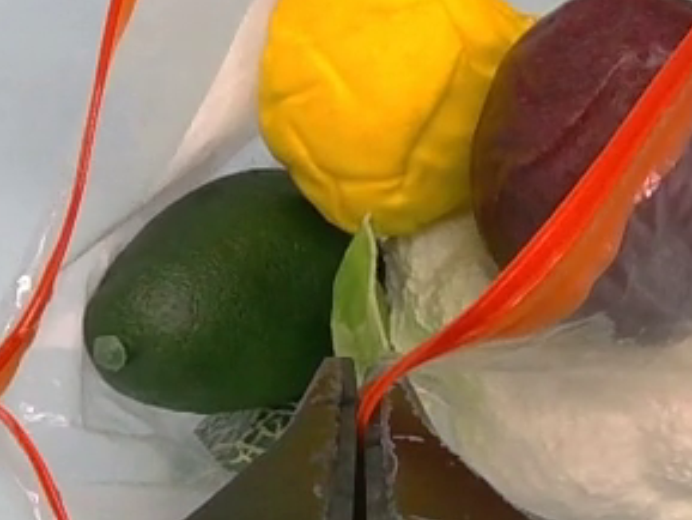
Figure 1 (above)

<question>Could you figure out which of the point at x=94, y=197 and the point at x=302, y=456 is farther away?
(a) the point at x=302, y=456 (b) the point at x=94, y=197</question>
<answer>b</answer>
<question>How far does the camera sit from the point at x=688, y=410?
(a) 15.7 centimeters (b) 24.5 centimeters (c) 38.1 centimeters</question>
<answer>a</answer>
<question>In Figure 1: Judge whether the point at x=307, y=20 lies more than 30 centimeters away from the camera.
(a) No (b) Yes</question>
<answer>a</answer>
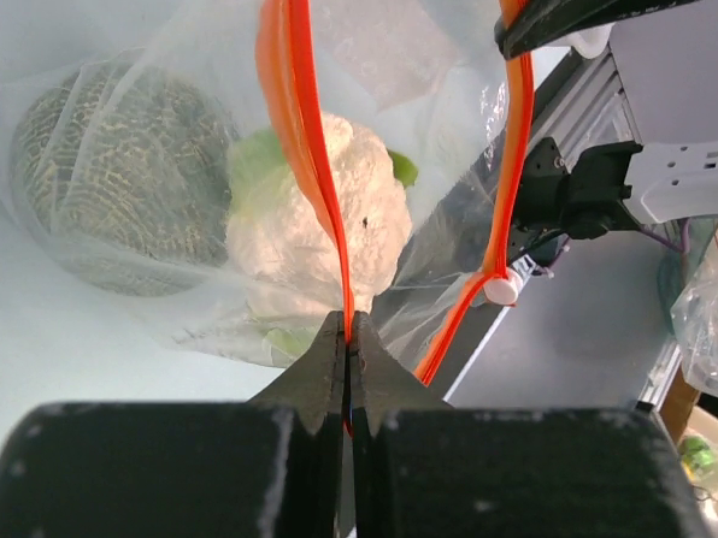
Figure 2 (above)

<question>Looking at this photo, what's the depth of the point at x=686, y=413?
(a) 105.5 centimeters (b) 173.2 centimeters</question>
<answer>a</answer>
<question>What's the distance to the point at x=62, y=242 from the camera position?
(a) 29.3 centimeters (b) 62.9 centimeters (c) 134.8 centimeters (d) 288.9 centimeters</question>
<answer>a</answer>
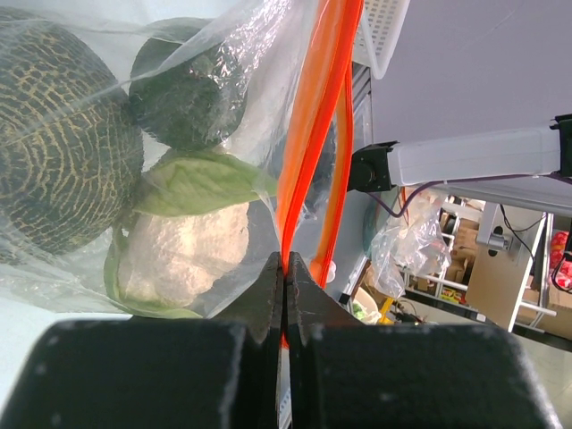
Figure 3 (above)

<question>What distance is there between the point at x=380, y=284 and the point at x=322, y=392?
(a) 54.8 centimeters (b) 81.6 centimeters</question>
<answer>b</answer>
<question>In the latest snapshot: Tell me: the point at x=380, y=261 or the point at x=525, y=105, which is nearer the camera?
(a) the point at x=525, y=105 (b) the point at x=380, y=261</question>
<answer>a</answer>
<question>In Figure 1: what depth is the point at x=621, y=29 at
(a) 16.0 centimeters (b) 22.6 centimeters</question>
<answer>a</answer>
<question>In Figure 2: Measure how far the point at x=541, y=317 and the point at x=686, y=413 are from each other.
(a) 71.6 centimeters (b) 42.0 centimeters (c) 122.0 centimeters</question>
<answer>a</answer>
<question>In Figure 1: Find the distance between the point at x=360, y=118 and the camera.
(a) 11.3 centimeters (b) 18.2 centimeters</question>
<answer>b</answer>
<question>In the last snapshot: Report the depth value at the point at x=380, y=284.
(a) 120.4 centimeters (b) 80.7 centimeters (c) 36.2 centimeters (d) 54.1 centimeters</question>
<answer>b</answer>
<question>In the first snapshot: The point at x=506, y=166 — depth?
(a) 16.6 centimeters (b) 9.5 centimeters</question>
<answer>a</answer>
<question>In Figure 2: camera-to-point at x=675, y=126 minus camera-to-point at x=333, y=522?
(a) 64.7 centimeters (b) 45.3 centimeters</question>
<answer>a</answer>
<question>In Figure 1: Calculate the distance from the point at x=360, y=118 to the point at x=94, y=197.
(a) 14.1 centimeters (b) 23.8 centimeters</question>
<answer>b</answer>
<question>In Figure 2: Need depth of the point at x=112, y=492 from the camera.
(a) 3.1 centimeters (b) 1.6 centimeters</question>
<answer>a</answer>
